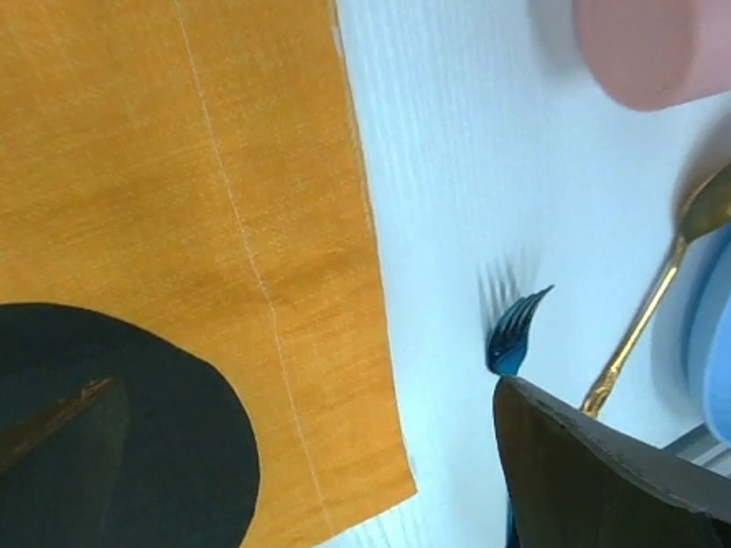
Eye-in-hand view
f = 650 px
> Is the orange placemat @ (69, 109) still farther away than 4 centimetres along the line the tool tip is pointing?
yes
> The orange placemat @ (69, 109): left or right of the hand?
left
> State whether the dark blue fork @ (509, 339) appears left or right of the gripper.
right
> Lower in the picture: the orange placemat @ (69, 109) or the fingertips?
the fingertips
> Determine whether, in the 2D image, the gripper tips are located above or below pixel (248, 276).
below
